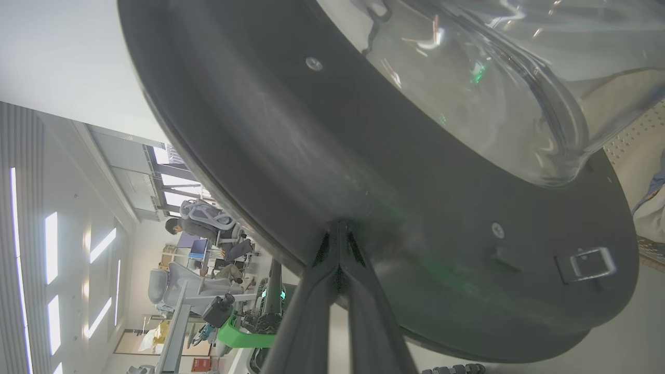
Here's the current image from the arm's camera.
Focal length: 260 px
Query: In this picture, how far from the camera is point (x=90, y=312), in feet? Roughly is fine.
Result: approximately 12 feet
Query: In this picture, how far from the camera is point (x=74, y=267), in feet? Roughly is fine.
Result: approximately 11 feet
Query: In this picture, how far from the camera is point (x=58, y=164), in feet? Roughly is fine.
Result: approximately 9 feet
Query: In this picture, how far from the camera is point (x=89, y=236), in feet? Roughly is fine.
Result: approximately 12 feet
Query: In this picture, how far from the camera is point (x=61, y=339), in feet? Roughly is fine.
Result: approximately 10 feet
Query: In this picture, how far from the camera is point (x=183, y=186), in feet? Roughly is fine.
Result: approximately 13 feet
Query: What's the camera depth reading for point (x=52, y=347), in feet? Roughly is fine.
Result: approximately 10 feet
